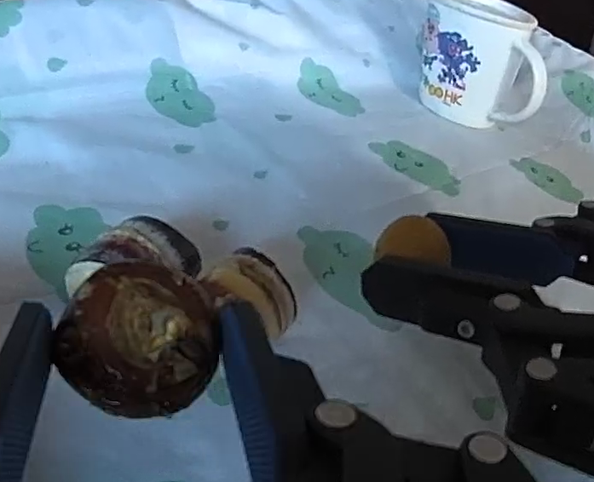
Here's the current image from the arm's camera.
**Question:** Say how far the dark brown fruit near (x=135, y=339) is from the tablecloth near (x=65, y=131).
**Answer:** 228 millimeters

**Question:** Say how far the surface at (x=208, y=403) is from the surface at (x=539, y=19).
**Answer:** 1781 millimeters

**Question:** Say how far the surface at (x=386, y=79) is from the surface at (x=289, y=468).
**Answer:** 409 millimeters

